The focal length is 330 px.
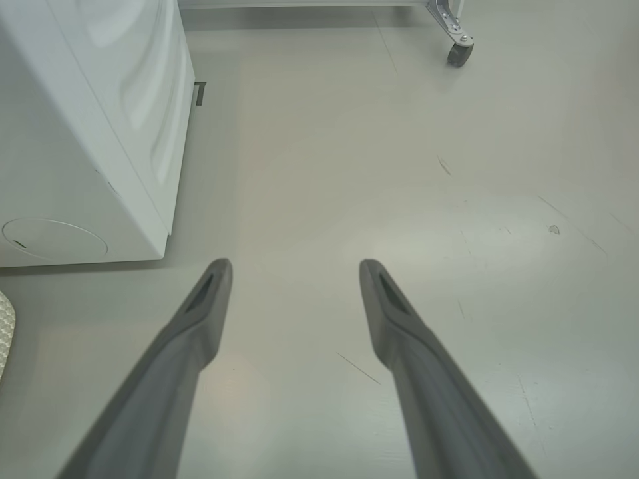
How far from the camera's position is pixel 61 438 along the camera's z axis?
322mm

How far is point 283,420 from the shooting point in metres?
0.37

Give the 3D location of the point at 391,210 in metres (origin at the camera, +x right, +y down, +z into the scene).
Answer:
(0.118, -0.048, 0.566)

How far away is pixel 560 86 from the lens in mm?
822

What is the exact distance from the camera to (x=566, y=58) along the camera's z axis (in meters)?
0.90

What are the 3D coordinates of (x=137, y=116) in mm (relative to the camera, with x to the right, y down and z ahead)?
(-217, -147, 373)

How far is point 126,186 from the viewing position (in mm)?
333

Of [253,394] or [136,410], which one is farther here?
[253,394]

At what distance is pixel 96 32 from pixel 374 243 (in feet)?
1.40

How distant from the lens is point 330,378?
1.315 ft

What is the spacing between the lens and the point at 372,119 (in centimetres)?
69.8

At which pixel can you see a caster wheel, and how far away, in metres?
(458, 49), 0.797 metres

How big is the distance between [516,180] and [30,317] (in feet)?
2.68

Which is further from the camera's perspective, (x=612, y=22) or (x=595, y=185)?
(x=612, y=22)

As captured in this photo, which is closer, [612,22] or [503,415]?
[503,415]

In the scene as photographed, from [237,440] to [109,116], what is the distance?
0.37m

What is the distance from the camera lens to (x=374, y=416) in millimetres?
381

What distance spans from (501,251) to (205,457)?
0.51 meters
